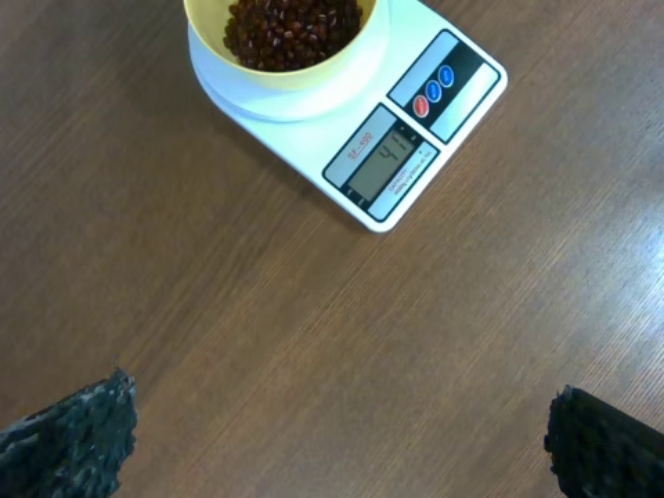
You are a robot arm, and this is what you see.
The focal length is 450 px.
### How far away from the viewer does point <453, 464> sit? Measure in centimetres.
About 30.2 cm from the camera.

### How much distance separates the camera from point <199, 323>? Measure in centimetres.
Looks like 33.0 cm.

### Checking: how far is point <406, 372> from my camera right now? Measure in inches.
I'd say 12.3 in.

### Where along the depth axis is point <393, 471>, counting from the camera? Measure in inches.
I'd say 12.0 in.

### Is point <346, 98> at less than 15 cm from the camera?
no

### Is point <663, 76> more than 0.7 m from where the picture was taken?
no

